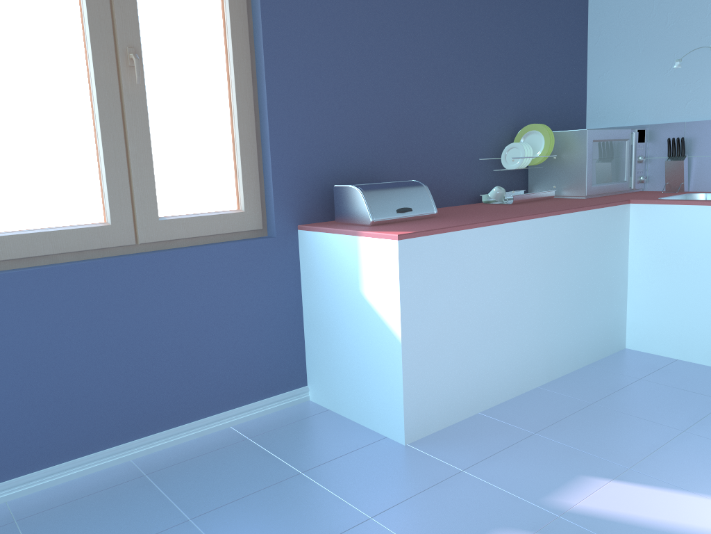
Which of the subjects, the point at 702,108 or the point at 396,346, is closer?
the point at 396,346

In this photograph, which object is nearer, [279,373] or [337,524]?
[337,524]

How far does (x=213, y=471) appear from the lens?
206 centimetres

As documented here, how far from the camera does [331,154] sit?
2.58 meters

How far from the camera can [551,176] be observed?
129 inches

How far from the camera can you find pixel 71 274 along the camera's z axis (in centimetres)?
199

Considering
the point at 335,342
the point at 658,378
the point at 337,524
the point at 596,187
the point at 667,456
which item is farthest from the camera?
the point at 596,187

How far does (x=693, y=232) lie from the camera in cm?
279

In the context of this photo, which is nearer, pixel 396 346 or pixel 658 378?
pixel 396 346

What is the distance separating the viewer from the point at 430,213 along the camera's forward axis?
2.53m

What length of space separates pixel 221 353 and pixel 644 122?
8.80 feet

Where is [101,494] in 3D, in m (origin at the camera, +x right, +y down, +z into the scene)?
(-0.80, 0.72, 1.94)

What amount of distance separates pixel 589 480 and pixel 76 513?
61.3 inches

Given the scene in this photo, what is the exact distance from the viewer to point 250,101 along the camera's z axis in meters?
2.37

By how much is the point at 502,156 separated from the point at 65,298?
2.16 meters

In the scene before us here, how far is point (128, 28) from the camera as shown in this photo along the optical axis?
2058 mm

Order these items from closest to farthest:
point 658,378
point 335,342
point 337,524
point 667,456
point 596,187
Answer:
point 337,524 → point 667,456 → point 335,342 → point 658,378 → point 596,187

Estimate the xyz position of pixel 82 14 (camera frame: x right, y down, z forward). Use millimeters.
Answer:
(-876, -810, 1980)

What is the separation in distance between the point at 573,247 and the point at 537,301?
332 mm

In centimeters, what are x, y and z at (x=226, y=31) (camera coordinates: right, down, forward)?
(-49, -88, 232)

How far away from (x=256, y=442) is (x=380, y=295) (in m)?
0.71

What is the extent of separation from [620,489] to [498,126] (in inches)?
78.0

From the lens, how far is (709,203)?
272 centimetres
